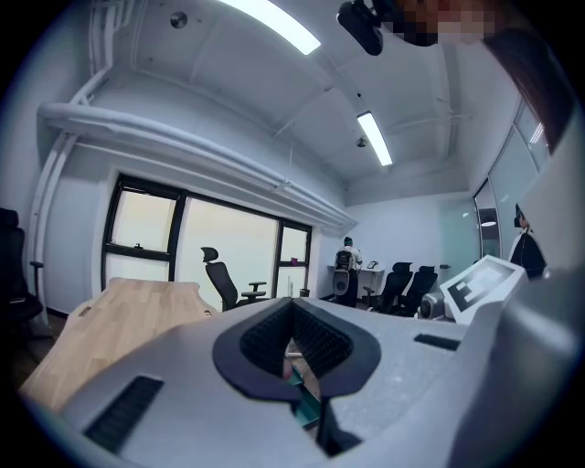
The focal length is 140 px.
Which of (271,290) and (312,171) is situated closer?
(271,290)

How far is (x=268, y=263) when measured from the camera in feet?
8.090

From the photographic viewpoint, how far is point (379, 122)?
1747 mm

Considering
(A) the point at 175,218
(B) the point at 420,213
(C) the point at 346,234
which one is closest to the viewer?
(A) the point at 175,218

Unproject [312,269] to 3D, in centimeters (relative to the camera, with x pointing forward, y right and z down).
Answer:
(302.8, 45.3, 85.3)

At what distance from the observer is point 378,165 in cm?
281.8

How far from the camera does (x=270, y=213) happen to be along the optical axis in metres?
2.443

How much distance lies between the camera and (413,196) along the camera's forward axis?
7.933 ft

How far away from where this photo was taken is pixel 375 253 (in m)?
2.905

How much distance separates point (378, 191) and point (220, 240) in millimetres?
3612

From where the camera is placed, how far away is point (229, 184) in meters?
1.665

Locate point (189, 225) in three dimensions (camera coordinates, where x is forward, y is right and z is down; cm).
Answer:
(159.4, -137.0, -8.4)

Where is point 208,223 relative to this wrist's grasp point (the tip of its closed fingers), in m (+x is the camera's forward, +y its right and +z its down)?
(1.671, -1.190, -0.168)

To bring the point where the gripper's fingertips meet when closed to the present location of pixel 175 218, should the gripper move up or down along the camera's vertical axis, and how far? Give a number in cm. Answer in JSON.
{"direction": "up", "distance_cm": 21.2}

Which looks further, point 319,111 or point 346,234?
point 346,234

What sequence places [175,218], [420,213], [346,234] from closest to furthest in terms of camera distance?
[175,218], [420,213], [346,234]

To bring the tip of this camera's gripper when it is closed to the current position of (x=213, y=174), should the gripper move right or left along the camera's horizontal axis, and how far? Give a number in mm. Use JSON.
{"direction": "left", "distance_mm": 985}

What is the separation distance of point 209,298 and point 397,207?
158.69 inches

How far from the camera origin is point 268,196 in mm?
2089

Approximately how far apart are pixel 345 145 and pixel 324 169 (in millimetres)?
805

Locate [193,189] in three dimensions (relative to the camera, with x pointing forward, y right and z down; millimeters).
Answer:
(1489, -1253, -533)

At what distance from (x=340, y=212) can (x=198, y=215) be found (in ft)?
8.218

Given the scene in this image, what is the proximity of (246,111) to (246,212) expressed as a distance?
164.6cm

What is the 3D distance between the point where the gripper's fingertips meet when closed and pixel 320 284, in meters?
3.169

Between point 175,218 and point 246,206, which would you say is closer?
point 175,218

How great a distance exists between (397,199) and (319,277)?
8.384 feet

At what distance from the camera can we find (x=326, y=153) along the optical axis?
270.8 centimetres
